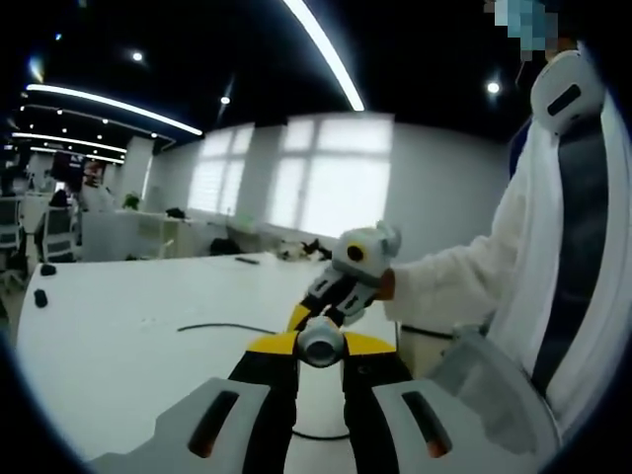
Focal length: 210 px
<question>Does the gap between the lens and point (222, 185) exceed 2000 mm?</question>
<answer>Yes.</answer>
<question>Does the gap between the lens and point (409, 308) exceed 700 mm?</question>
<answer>No.</answer>
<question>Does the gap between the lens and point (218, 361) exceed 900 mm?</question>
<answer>No.</answer>
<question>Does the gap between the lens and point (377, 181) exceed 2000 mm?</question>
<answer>Yes.</answer>
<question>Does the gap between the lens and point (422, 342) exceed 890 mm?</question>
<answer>Yes.</answer>
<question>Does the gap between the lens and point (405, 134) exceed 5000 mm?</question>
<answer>No.</answer>
